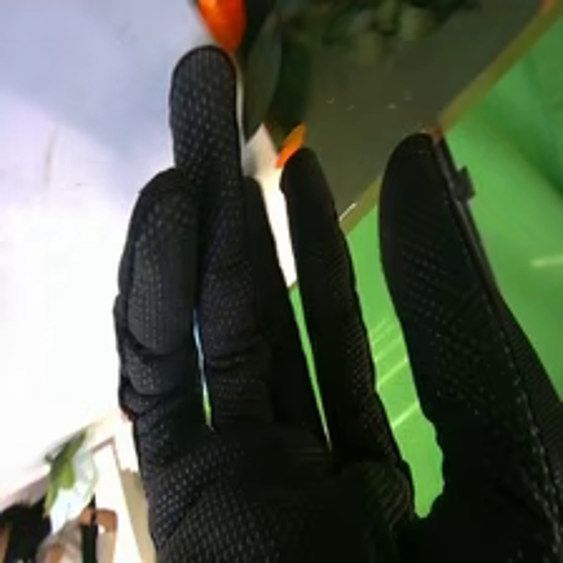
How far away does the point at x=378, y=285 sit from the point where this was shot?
The camera is 123.3 centimetres from the point at x=378, y=285.
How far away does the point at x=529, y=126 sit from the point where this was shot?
The camera is 108.3 centimetres from the point at x=529, y=126.
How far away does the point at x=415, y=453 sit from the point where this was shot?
The camera is 120.9 centimetres from the point at x=415, y=453.
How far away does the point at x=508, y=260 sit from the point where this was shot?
The camera is 108.7 centimetres from the point at x=508, y=260.
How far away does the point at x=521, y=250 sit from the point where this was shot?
The camera is 108.0 centimetres from the point at x=521, y=250.
